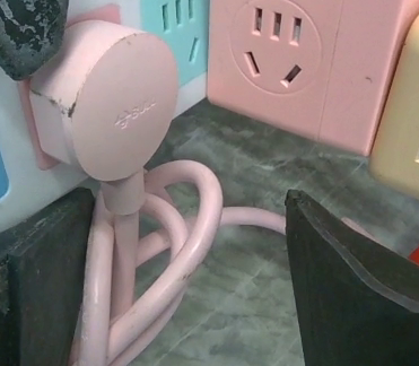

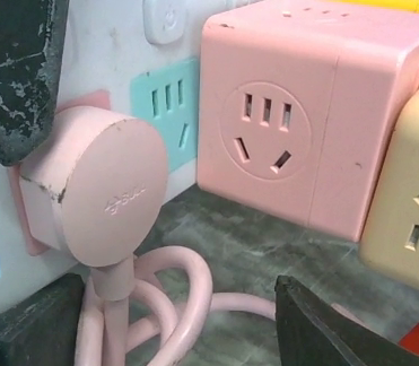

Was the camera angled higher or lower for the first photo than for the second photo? Lower.
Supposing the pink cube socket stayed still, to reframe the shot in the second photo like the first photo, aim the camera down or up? Down.
